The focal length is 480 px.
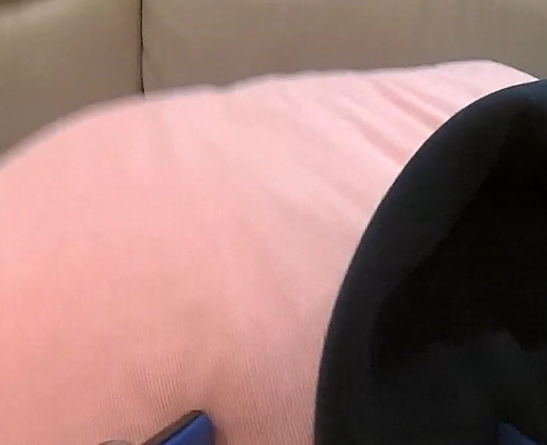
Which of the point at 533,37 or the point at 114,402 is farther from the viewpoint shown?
the point at 533,37

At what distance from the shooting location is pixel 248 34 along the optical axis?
60.1 centimetres

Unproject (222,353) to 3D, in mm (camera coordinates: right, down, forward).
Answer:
(-18, 43, 155)

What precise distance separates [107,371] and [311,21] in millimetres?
556

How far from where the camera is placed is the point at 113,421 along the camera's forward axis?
0.482 feet

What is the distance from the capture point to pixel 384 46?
2.000 ft

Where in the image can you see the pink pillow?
(134, 249)

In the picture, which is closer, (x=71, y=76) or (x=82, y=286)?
(x=82, y=286)

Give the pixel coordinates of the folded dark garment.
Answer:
(536, 299)

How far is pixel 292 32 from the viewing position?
60.2 centimetres

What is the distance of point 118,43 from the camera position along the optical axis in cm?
60.2

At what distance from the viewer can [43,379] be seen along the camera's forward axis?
0.518 feet

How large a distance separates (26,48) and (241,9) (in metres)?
0.314

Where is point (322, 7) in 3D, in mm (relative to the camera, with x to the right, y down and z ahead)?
(54, -293, 594)

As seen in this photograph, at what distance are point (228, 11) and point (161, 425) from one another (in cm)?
56.8

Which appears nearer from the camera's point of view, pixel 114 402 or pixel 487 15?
pixel 114 402

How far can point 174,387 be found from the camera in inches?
5.95

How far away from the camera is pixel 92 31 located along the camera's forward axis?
1.942ft
